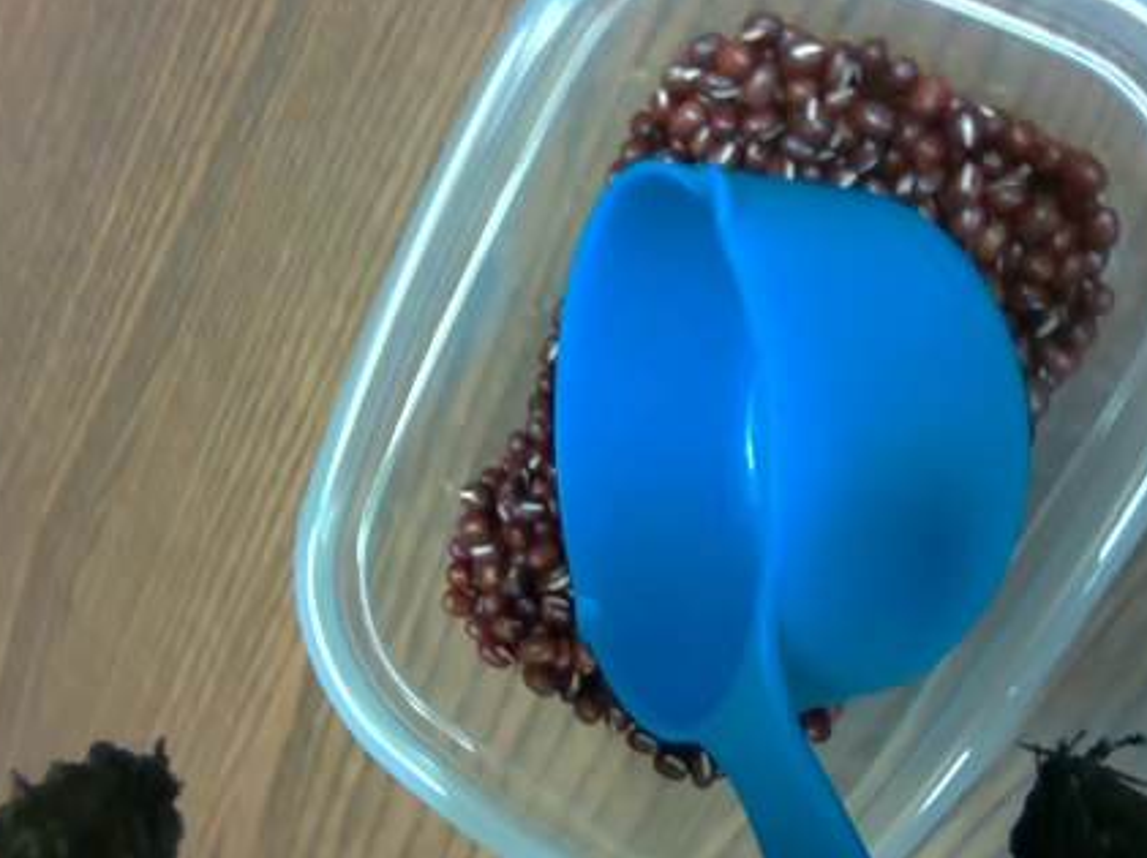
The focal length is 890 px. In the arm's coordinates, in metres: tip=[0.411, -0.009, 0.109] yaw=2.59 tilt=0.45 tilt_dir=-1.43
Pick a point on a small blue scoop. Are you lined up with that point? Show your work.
Small blue scoop: at (791, 415)
Going straight down, the gripper lands at: (694, 672)
Gap right in the image ≈ 0.016 m
Gap up in the image ≈ 0.040 m
Image right, in the arm's axes = (cos(yaw), sin(yaw)) = (cos(2.59), sin(2.59)) = (-0.852, 0.524)
Image up, in the arm's axes = (-sin(yaw), cos(yaw)) = (-0.524, -0.852)
Move = gap right * image right + gap up * image up = 0.016 * (-0.852, 0.524) + 0.040 * (-0.524, -0.852) = (-0.035, -0.026) m
New position = tip + move = (0.411, -0.009) + (-0.035, -0.026) = (0.376, -0.035) m
Distance to move = sqrt((-0.035)^2 + (-0.026)^2) = 0.044 m
Lined up (within 0.02 m)? 0.044 >= 0.02, so no
